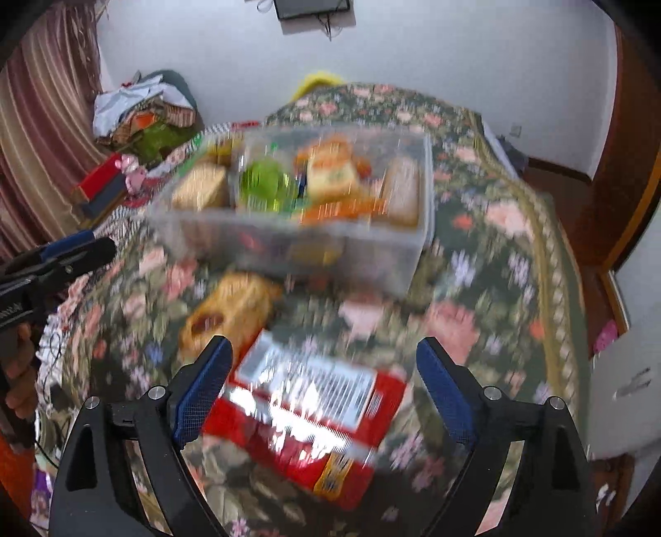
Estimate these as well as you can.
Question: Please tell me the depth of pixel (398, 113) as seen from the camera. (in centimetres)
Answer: 51.9 centimeters

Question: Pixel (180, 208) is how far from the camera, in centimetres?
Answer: 19.6 centimeters

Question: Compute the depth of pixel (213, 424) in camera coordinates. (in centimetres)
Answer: 13.3 centimeters

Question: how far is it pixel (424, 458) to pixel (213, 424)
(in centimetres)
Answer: 13.6 centimeters

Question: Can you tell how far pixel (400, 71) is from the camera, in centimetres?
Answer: 106.5 centimeters

